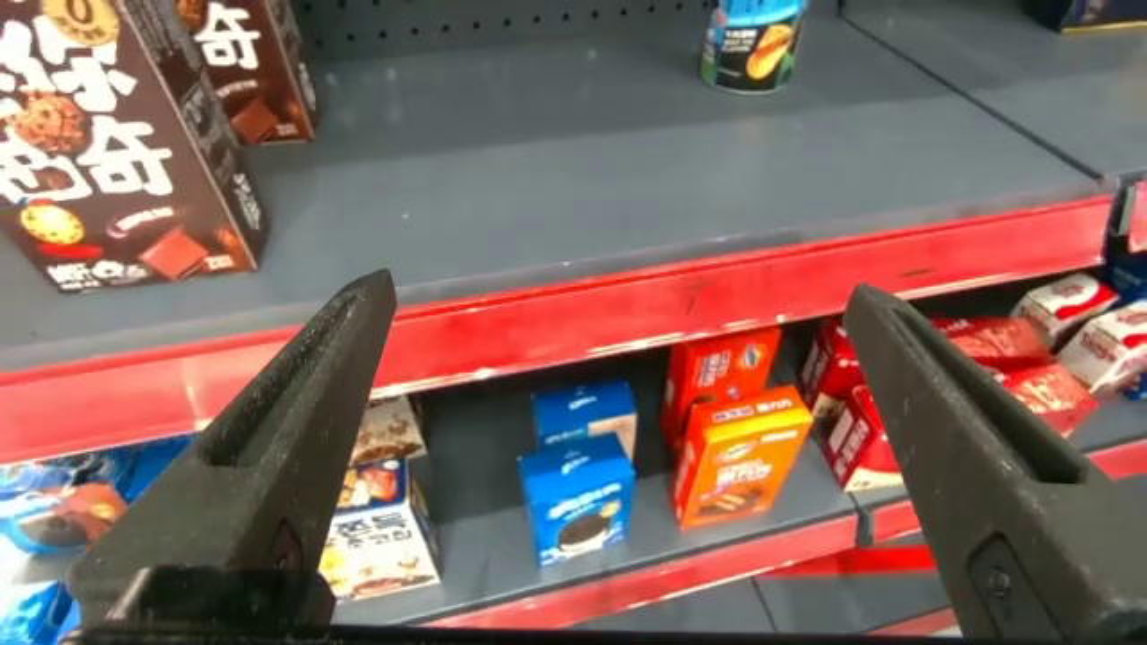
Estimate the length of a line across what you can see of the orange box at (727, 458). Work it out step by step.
True size ~ 10.9 cm
Opposite edges: (677, 469), (802, 443)
Size in pixels = sqrt((802 - 677)**2 + (469 - 443)**2) = 128 px
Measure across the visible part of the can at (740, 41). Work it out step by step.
True size ~ 6.0 cm
Opposite edges: (707, 36), (794, 50)
Size in pixels = sqrt((794 - 707)**2 + (50 - 36)**2) = 88 px
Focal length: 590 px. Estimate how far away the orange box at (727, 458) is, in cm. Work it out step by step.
Distance = focal length * true size / size in pixels = 590 * 10.9 / 128 = 50.2 cm
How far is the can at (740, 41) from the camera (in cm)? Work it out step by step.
Distance = focal length * true size / size in pixels = 590 * 6.0 / 88 = 40.2 cm
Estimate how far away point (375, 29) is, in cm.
45.4
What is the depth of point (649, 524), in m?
0.571
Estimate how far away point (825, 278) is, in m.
0.309
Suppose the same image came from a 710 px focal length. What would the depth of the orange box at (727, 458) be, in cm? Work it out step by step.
Distance = focal length * true size / size in pixels = 710 * 10.9 / 128 = 60.5 cm
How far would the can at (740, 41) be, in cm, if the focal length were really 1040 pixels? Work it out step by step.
Distance = focal length * true size / size in pixels = 1040 * 6.0 / 88 = 70.9 cm
